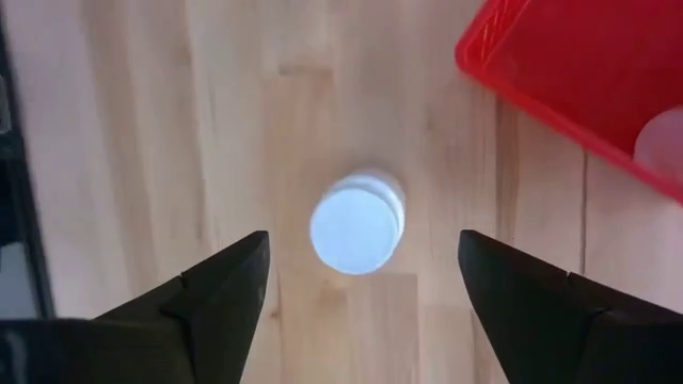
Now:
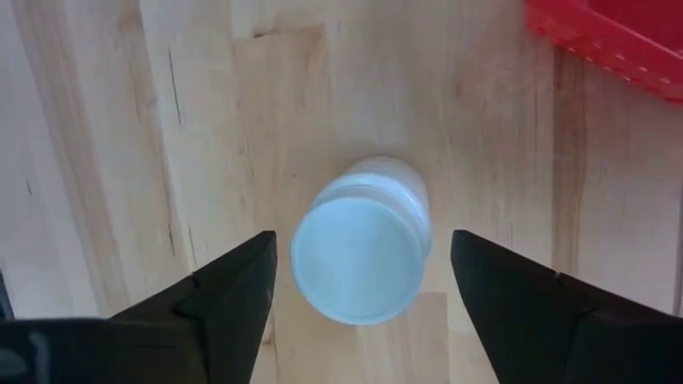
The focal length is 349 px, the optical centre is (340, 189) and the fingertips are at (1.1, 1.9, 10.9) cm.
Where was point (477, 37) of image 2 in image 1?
[443, 85]
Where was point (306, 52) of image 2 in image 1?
[319, 88]
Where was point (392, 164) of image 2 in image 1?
[379, 174]
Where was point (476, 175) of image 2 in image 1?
[441, 185]
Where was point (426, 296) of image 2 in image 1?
[401, 276]
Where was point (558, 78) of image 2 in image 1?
[499, 117]
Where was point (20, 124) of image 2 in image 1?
[80, 130]
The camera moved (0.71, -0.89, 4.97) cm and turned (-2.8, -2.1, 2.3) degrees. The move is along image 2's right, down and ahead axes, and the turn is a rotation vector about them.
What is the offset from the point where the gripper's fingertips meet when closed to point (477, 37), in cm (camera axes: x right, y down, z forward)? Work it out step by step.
In image 1: (443, 85)
Lens distortion: small
With the camera's turn undone = (443, 85) rotated by (2.8, 2.1, -2.3) degrees = (454, 60)
Parallax in x = 454 − 477 = -23 px
Pixels from centre = 454 − 340 = 114 px
Depth = (focal length × move right − pixels from centre × move ahead) ÷ parallax = (349 × 0.71 − 114 × 4.97) ÷ (-23) = (247.79 − 566.58) ÷ (-23) = -318.79 ÷ (-23) = 13.9 cm
Right of the camera = (x − centre x) × depth ÷ focal length = (477 − 340) × 13.9 ÷ 349 = 5.5 cm
Down from the camera = (y − centre y) × depth ÷ focal length = (37 − 189) × 13.9 ÷ 349 = -6.1 cm
From the fingertips = (right, down, depth) − fingertips = (5.5, -6.1, 13.9) − (1.1, 1.9, 10.9) = (4.4, -8.0, 3.0) cm
Between the fingers? no
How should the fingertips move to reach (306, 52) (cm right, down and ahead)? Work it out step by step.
In image 1: (319, 88)
Lens distortion: small
With the camera's turn undone = (319, 88) rotated by (2.8, 2.1, -2.3) degrees = (327, 70)
Parallax in x = 327 − 306 = 21 px
Pixels from centre = 327 − 340 = -13 px
Depth = (focal length × move right − pixels from centre × move ahead) ÷ parallax = (349 × 0.71 − (-13) × 4.97) ÷ 21 = (247.79 − (-64.61)) ÷ 21 = 312.4 ÷ 21 = 14.9 cm
Right of the camera = (x − centre x) × depth ÷ focal length = (306 − 340) × 14.9 ÷ 349 = -1.5 cm
Down from the camera = (y − centre y) × depth ÷ focal length = (52 − 189) × 14.9 ÷ 349 = -5.8 cm
From the fingertips = (right, down, depth) − fingertips = (-1.5, -5.8, 14.9) − (1.1, 1.9, 10.9) = (-2.6, -7.7, 4.0) cm
Between the fingers? no
